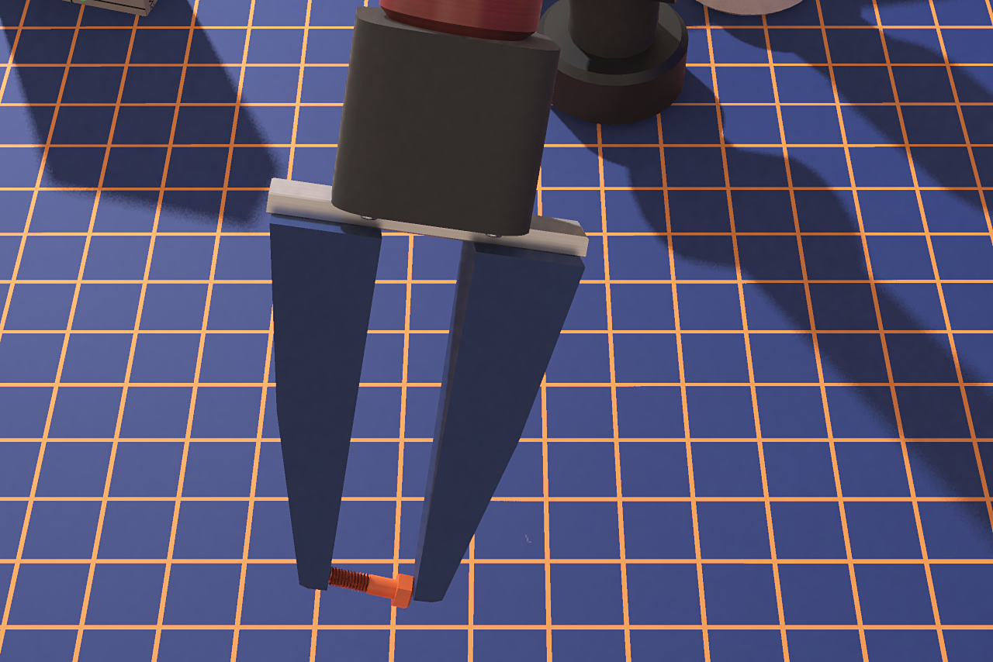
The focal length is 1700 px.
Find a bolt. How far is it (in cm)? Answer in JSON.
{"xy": [375, 585], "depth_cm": 50.5}
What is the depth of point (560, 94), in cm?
90.5
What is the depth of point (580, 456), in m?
0.767
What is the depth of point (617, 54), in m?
0.892
